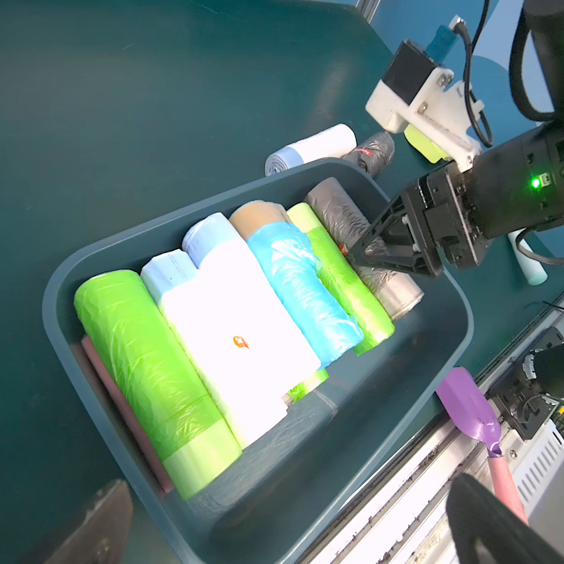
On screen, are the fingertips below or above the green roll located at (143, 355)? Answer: Below.
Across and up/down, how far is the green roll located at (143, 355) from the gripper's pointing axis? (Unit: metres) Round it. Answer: Left: 0.09 metres, down: 0.03 metres.
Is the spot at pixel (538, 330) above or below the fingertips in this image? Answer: Above.
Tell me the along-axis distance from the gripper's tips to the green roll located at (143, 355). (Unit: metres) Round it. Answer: Approximately 0.10 metres.
